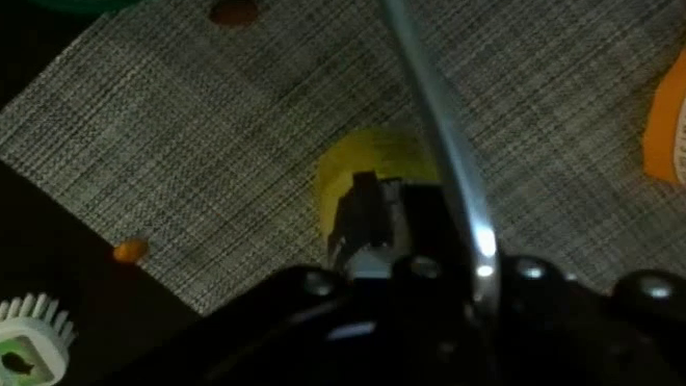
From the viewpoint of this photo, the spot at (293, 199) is 35.0 centimetres away.
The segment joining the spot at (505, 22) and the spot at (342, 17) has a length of 6.8 centimetres.
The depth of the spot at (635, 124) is 35.4 centimetres.
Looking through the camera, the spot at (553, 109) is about 34.3 centimetres away.
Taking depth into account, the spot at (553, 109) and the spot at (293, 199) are 12.2 centimetres apart.
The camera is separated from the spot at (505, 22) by 31.8 centimetres.
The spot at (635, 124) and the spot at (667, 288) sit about 24.7 centimetres from each other.
